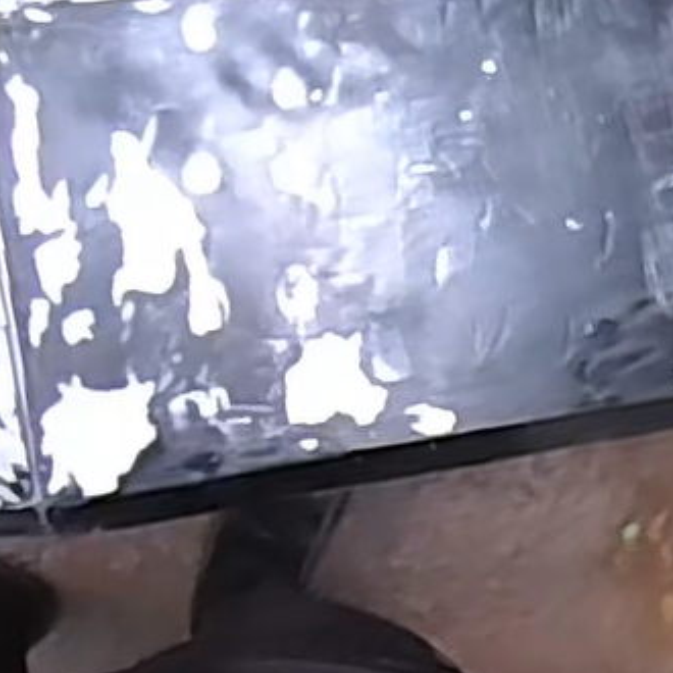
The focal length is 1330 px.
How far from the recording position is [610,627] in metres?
1.354

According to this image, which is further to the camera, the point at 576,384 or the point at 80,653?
the point at 80,653

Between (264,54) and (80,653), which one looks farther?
(80,653)

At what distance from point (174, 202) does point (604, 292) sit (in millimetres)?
217

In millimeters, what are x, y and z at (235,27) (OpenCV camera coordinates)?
(-48, -147, 625)

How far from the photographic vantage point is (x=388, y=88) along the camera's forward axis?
63.8 cm

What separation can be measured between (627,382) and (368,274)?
14.2 centimetres

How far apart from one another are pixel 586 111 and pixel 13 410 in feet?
1.026

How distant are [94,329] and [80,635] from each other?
2.501 ft

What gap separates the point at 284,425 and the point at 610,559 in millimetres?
773

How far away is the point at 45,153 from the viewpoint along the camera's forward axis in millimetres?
621

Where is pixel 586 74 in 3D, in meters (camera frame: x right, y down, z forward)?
(0.125, -0.131, 0.653)

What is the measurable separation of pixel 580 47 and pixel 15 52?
0.273 meters

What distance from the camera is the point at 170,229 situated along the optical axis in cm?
63.0

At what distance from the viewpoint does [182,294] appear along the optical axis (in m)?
0.635

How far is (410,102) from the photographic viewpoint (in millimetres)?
640

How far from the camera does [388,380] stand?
64.5 cm

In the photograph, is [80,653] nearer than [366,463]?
No

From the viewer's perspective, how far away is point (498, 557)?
4.313 ft

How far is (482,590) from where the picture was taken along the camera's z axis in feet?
4.343

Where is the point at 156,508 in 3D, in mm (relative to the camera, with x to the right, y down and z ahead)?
(-85, 81, 643)
